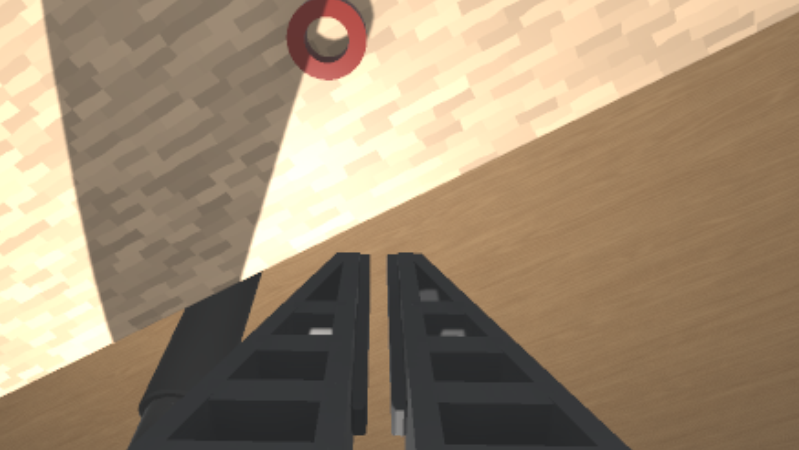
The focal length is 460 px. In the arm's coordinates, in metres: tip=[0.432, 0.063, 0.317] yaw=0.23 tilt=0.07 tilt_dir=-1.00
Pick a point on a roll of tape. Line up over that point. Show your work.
Roll of tape: at (309, 53)
Spot straight below the gripper: (369, 16)
Offset right in the picture ≈ -0.043 m
Offset up in the picture ≈ -0.023 m
Picture right, in the arm's axes = (cos(yaw), sin(yaw)) = (cos(0.23), sin(0.23)) = (0.974, 0.228)
Picture up, in the arm's axes = (-sin(yaw), cos(yaw)) = (-0.228, 0.974)
Move = offset right × picture right + offset up × picture up = -0.043 × (0.974, 0.228) + (-0.023) × (-0.228, 0.974) = (-0.037, -0.032) m
New position = tip + move = (0.432, 0.063) + (-0.037, -0.032) = (0.395, 0.031) m
Length of the move = √((-0.037)² + (-0.032)²) = 0.049 m
Already lined up (within 0.02 m)? 0.049 ≥ 0.02, so no
